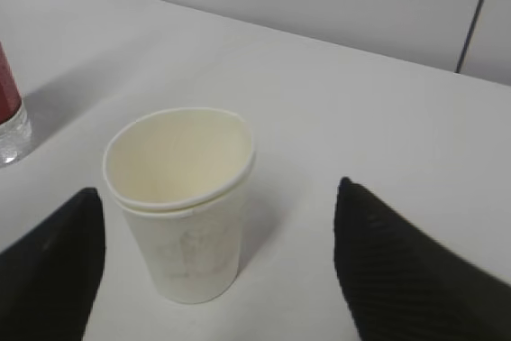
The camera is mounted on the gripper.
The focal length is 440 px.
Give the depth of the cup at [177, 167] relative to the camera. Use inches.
10.1
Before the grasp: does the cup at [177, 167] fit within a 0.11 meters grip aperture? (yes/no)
yes
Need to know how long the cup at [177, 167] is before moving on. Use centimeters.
10.3
